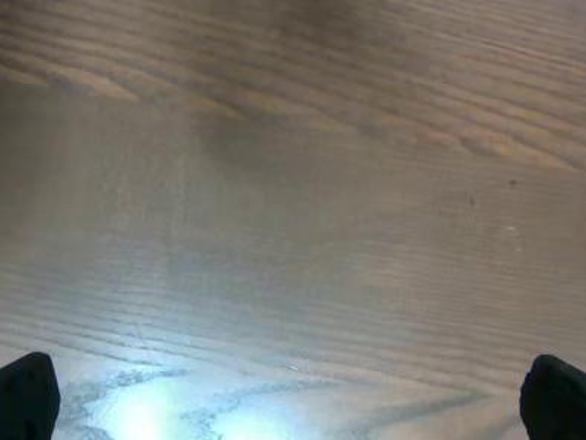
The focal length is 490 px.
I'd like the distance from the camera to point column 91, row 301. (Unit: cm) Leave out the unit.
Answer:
33.0
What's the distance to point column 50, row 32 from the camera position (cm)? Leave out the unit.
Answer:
33.1
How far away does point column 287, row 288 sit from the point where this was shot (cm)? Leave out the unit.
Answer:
35.0
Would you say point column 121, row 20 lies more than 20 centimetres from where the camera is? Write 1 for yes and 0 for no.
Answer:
1
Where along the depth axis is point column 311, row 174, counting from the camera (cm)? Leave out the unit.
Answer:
35.5
